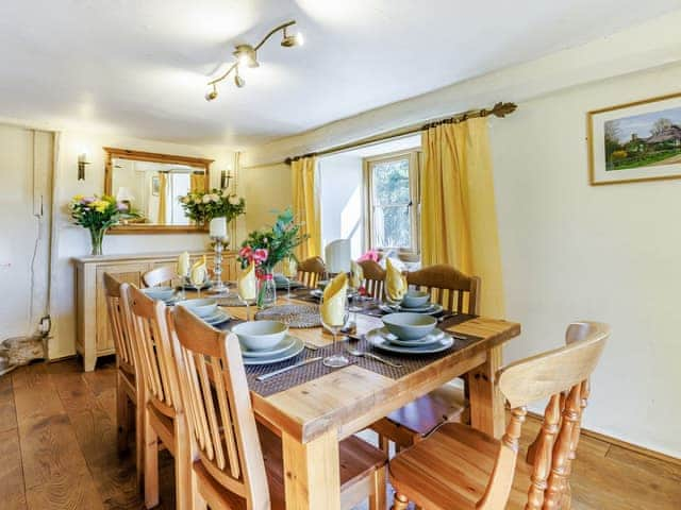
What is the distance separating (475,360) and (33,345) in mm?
3637

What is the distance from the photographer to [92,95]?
2.45 metres

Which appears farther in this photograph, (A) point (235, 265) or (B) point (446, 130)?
(A) point (235, 265)

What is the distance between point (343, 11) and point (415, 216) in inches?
80.7

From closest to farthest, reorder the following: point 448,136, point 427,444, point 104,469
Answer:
point 427,444, point 104,469, point 448,136

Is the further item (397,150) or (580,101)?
(397,150)

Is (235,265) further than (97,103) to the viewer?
Yes

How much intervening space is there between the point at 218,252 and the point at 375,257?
4.64 feet

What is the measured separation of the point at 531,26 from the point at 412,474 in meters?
1.99

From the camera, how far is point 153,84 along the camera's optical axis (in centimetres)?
229

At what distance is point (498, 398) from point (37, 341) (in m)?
3.69

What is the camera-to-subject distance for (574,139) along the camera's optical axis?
199 centimetres

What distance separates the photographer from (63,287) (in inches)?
128

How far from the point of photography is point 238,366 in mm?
838

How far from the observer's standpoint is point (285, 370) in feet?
3.39

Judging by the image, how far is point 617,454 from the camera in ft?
5.95

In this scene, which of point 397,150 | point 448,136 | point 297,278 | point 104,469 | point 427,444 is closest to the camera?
point 427,444

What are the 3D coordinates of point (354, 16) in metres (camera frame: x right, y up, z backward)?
(0.07, 1.08, -1.61)

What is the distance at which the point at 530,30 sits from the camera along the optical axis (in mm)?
1745

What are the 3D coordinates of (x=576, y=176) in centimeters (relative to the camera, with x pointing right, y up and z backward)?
(132, 44, -199)

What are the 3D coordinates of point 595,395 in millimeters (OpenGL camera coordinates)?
(1418, -784, -1978)

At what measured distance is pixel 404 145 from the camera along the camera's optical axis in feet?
10.5

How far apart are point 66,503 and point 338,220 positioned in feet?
9.33
